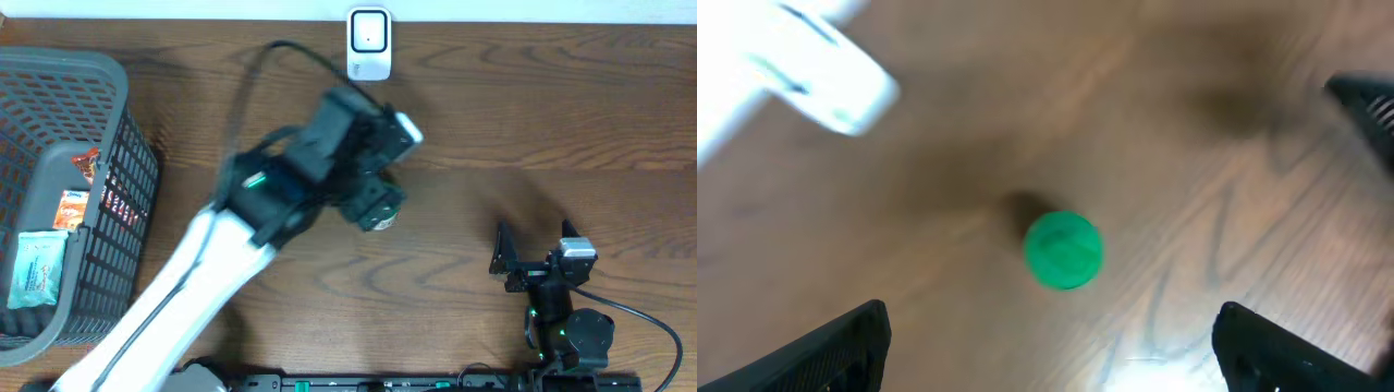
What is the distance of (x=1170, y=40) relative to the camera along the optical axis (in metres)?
0.42

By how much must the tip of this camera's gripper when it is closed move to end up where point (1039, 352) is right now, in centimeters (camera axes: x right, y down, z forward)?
(-0.8, 12.4, 26.0)

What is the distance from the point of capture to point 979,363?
0.36 metres

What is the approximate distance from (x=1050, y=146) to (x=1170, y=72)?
0.17 metres

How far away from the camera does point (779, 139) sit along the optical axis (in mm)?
441

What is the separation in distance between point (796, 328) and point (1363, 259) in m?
0.60

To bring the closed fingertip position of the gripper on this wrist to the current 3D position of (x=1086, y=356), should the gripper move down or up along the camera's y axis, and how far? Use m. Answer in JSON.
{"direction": "down", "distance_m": 0.125}

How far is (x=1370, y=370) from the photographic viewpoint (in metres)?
0.33

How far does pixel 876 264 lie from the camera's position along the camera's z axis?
1.289 ft

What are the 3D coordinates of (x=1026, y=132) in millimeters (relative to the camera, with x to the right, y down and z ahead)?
(-25, -75, 411)

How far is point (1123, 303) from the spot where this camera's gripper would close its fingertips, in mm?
284

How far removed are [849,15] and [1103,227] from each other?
0.44 meters

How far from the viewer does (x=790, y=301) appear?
1.289ft

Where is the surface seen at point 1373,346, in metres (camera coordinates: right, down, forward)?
(0.305, 0.141, 0.330)

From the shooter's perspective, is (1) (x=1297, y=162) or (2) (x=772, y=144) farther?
(2) (x=772, y=144)

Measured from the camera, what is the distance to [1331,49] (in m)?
0.40

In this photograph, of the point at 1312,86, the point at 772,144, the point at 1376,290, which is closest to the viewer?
the point at 1376,290

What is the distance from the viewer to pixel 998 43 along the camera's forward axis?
44.3 centimetres

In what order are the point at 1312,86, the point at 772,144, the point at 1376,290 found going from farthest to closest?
1. the point at 772,144
2. the point at 1312,86
3. the point at 1376,290

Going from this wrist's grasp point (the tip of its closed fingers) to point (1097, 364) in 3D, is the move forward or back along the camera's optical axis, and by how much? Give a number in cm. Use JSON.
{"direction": "forward", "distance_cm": 25.3}

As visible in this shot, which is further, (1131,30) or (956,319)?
(1131,30)

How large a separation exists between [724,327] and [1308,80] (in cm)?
71.1

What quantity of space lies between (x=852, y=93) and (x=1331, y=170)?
52.3 cm

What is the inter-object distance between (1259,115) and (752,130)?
24.25 inches

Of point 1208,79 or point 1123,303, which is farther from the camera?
point 1208,79

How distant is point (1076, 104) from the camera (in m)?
0.41

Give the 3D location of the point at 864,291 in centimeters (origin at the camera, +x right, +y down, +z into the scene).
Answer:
(-20.2, 10.5, 38.7)
